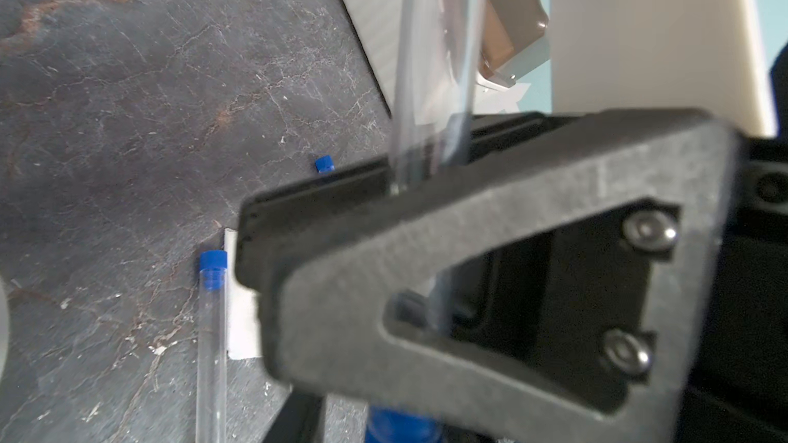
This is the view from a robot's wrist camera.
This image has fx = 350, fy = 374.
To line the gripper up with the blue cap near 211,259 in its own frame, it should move 10.0 cm left and 4.7 cm down.
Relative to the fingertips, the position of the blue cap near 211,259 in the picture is higher.
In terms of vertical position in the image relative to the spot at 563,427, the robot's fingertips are further up.
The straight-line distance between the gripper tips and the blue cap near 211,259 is 15.3 cm.
